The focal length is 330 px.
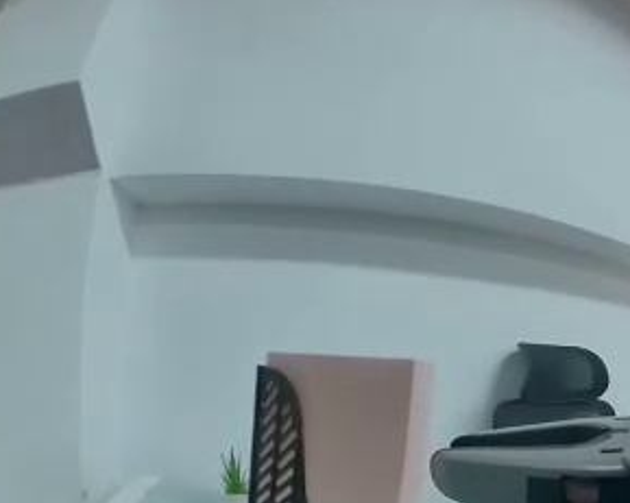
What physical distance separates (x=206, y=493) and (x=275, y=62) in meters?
1.071

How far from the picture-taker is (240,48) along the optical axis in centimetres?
85.6

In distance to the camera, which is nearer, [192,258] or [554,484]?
[554,484]

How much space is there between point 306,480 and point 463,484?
9.82 inches

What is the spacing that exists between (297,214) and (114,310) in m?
0.529

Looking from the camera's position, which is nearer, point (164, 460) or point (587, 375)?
point (164, 460)

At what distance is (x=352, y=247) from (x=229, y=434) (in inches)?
22.97

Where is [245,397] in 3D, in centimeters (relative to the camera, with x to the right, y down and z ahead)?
(-17.2, 35.5, 74.3)

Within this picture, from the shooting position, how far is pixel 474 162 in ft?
2.738

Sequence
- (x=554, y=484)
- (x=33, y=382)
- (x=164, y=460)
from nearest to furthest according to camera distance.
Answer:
(x=554, y=484) < (x=33, y=382) < (x=164, y=460)

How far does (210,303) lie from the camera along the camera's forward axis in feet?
2.645

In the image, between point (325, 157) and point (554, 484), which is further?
point (325, 157)

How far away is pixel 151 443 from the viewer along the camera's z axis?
2.219 feet

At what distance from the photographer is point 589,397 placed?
73.6 cm

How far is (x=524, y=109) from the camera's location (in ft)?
3.023

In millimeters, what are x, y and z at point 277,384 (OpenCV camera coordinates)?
(-48, 171, 400)

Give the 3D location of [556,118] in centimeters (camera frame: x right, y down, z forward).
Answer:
(73.9, -45.1, 93.6)

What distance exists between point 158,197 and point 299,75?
475mm

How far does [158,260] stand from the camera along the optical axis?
2.708 feet

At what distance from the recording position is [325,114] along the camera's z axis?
81.8 centimetres

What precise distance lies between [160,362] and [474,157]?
957 millimetres

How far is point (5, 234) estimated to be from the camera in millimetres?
631

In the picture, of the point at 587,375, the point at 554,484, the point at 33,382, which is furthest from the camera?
the point at 587,375
